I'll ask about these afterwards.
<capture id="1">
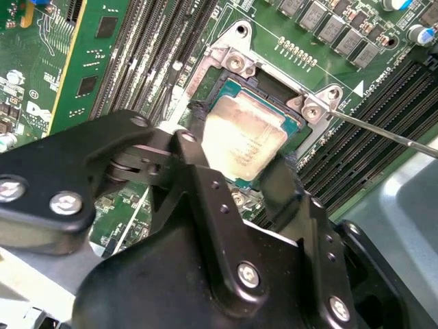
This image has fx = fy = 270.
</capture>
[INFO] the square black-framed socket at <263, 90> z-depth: 13.8 cm.
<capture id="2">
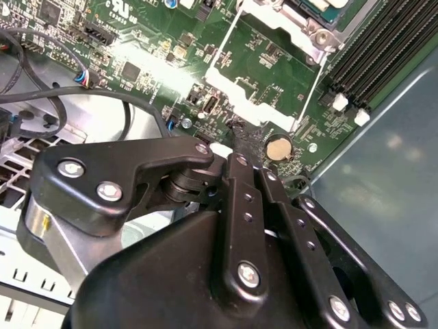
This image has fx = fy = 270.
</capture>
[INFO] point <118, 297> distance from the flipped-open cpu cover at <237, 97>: 11.9 cm.
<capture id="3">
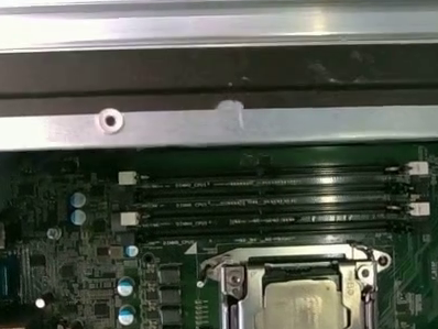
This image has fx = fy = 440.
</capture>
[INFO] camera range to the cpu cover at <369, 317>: 23.6 cm.
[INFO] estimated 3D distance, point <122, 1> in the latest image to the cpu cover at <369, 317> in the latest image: 22.3 cm.
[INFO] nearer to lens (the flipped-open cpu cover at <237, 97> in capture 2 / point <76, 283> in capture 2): Point <76, 283> in capture 2.
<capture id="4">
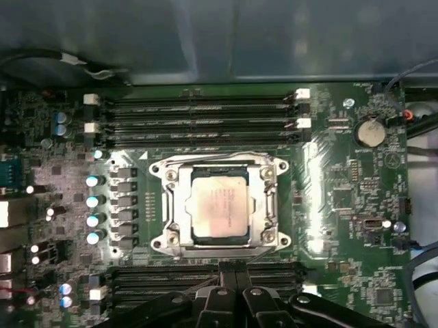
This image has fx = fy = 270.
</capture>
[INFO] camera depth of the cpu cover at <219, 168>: 19.9 cm.
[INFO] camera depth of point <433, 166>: 21.9 cm.
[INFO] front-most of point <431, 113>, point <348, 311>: Point <348, 311>.
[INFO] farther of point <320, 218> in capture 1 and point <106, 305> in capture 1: Point <320, 218> in capture 1.
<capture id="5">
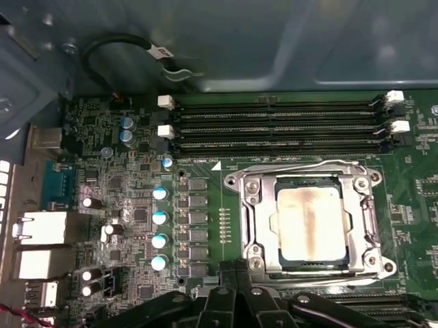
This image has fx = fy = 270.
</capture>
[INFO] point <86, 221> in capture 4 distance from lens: 20.0 cm.
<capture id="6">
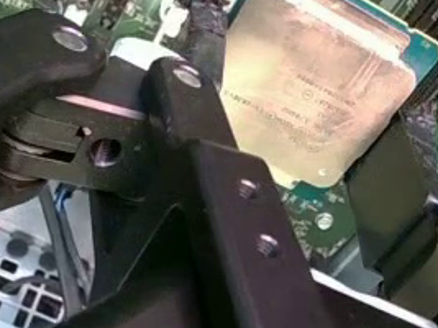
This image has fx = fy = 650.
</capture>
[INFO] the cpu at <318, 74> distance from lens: 14.0 cm.
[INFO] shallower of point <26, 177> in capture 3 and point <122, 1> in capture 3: Point <26, 177> in capture 3.
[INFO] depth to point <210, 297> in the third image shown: 23.1 cm.
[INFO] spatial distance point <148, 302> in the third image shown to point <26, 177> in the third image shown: 9.2 cm.
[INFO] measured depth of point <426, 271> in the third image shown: 24.8 cm.
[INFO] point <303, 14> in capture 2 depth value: 16.2 cm.
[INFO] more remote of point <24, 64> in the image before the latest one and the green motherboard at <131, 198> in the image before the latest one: The green motherboard at <131, 198> in the image before the latest one.
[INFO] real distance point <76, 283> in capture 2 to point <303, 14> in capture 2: 17.5 cm.
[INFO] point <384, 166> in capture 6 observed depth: 14.5 cm.
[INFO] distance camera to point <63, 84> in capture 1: 11.3 cm.
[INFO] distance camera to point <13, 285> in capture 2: 18.8 cm.
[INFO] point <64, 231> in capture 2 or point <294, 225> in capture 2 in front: Point <64, 231> in capture 2.
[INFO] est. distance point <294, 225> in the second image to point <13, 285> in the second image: 20.5 cm.
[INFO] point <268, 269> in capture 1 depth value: 7.5 cm.
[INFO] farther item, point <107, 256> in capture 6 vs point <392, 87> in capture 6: Point <392, 87> in capture 6.
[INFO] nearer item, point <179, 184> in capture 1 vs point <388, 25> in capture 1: Point <179, 184> in capture 1.
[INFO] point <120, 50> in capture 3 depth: 8.1 cm.
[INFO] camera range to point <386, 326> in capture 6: 8.7 cm.
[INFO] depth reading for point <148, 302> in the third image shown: 22.6 cm.
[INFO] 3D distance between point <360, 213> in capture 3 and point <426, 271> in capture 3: 4.9 cm.
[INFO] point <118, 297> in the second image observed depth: 5.2 cm.
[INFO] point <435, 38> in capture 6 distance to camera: 23.0 cm.
